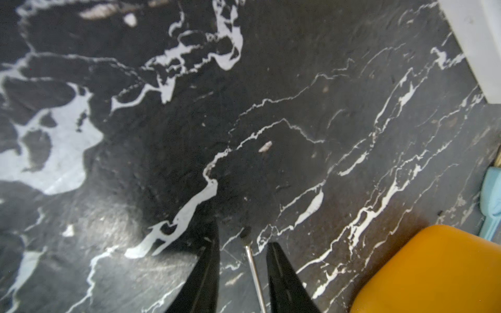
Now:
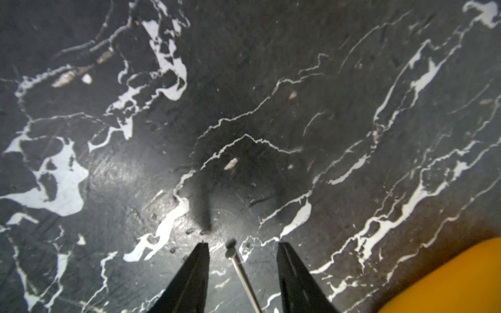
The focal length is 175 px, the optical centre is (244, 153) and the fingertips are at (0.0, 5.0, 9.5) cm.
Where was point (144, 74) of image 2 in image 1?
[199, 34]
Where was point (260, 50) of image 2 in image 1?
[308, 41]
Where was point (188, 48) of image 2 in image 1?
[248, 20]
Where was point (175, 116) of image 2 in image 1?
[222, 87]
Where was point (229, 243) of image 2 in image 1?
[248, 233]
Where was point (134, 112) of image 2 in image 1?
[179, 72]
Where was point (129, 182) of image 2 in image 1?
[155, 156]
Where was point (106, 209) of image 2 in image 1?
[115, 188]
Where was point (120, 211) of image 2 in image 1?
[134, 192]
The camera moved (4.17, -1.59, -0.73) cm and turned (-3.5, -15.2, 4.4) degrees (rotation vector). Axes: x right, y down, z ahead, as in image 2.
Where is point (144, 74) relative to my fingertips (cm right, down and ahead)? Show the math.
Same point in image 1: (199, 34)
Lens distortion: small
With the camera's turn undone = (199, 34) rotated by (3.5, 15.2, -4.4) degrees = (236, 25)
Parallax in x = 236 - 144 = 92 px
Pixels from centre = 236 - 244 = -8 px
Depth = (focal length · move right - pixels from centre · move ahead) / parallax = (175 · 4.17 - (-8) · (-0.73)) / 92 = (729.75 - 5.84) / 92 = 723.91 / 92 = 7.9 cm
Right of the camera ≈ -4.5 cm
Down from the camera ≈ -3.3 cm
Offset = (right, down, depth) - fingertips = (-4.5, -3.3, 7.9) - (0.0, 5.0, 9.5) = (-4.5, -8.3, -1.6) cm
Between the fingers? no
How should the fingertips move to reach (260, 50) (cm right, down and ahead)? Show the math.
Same point in image 1: (308, 41)
Lens distortion: small
With the camera's turn undone = (308, 41) rotated by (3.5, 15.2, -4.4) degrees = (361, -1)
Parallax in x = 361 - 260 = 101 px
Pixels from centre = 361 - 244 = 117 px
Depth = (focal length · move right - pixels from centre · move ahead) / parallax = (175 · 4.17 - 117 · (-0.73)) / 101 = (729.75 - (-85.41)) / 101 = 815.16 / 101 = 8.1 cm
Right of the camera ≈ 0.7 cm
Down from the camera ≈ -4.4 cm
Offset = (right, down, depth) - fingertips = (0.7, -4.4, 8.1) - (0.0, 5.0, 9.5) = (0.7, -9.4, -1.4) cm
Between the fingers? no
